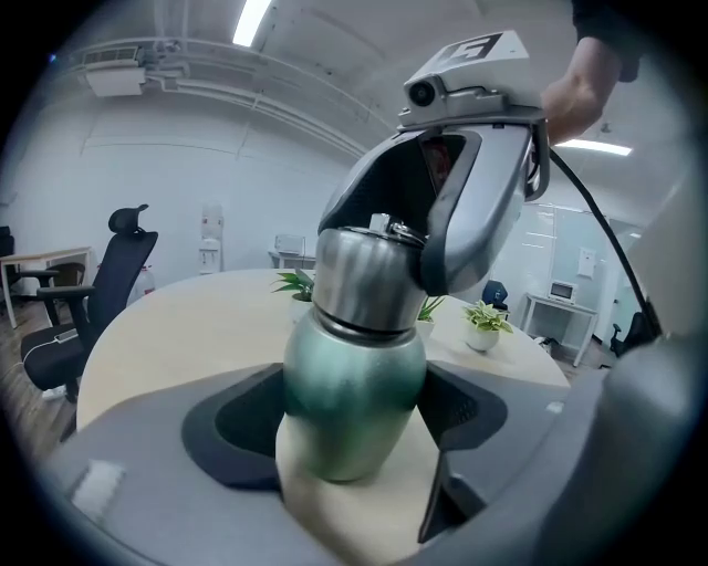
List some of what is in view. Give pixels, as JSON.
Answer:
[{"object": "bottle", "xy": [354, 388]}]

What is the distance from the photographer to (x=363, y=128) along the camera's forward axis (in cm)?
259.9

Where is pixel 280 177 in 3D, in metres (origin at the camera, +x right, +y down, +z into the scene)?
(-1.103, -1.593, 2.177)

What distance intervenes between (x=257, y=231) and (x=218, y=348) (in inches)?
97.60

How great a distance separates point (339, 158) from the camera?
2741 millimetres

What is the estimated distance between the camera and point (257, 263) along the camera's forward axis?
226.4 cm

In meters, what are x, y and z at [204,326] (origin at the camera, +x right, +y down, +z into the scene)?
(-0.223, 0.067, 0.196)

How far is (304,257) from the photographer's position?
7.213ft

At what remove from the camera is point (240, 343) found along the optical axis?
0.184 metres

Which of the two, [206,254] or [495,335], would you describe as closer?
[495,335]

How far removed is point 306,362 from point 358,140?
3910 mm

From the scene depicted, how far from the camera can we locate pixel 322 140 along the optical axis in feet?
7.974

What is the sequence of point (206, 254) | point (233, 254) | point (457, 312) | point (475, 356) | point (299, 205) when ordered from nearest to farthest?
point (475, 356) < point (457, 312) < point (206, 254) < point (233, 254) < point (299, 205)

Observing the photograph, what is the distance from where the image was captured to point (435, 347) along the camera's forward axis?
264 millimetres

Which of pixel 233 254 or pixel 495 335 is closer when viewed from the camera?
pixel 495 335

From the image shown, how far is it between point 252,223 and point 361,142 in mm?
2634

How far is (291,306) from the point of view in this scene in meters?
0.252

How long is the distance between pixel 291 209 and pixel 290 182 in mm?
427
